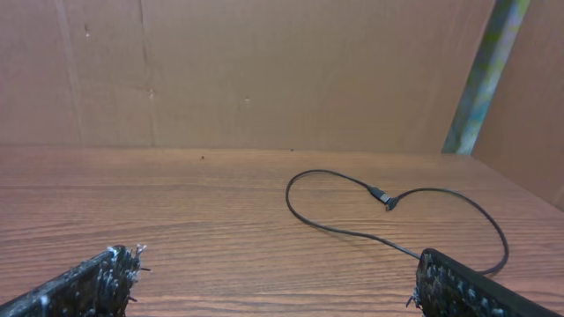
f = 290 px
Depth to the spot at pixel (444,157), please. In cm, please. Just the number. 67.4
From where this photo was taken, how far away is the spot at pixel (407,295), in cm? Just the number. 30.8
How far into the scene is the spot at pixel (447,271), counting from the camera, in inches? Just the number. 3.1
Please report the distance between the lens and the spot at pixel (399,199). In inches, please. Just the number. 18.9
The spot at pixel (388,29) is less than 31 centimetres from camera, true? nope
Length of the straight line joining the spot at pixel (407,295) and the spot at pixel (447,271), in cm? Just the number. 27.3
